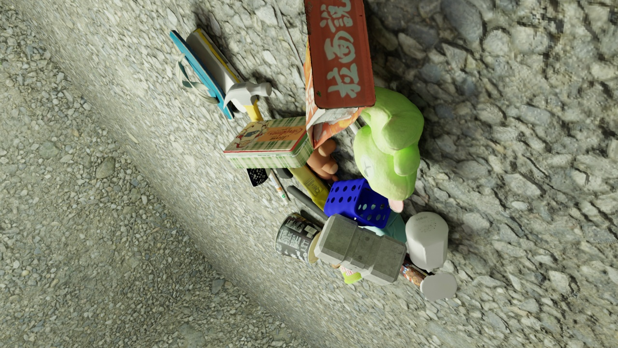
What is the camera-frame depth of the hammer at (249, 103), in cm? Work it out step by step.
Opposite edges: (261, 82), (251, 181)
Physical size parallel to the image plane ≈ 23.6 cm
Size in pixels = √((261 - 251)² + (181 - 82)²) = 100 px
Focal length ≈ 440 px
Depth = focal length · physical size / size in pixels = 440 · 23.6 / 100 = 103.8 cm
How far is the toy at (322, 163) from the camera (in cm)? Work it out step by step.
Opposite edges: (329, 138), (329, 182)
Physical size parallel to the image plane ≈ 9.3 cm
Size in pixels = 182 - 138 = 44 px
Depth = focal length · physical size / size in pixels = 440 · 9.3 / 44 = 93.0 cm
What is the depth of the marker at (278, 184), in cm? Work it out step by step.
Opposite edges: (269, 171), (288, 203)
Physical size parallel to the image plane ≈ 10.9 cm
Size in pixels = √((288 - 269)² + (203 - 171)²) = 37 px
Depth = focal length · physical size / size in pixels = 440 · 10.9 / 37 = 129.6 cm
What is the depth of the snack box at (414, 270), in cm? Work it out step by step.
Opposite edges: (406, 253), (434, 274)
Physical size parallel to the image plane ≈ 8.0 cm
Size in pixels = √((434 - 406)² + (274 - 253)²) = 35 px
Depth = focal length · physical size / size in pixels = 440 · 8.0 / 35 = 100.6 cm
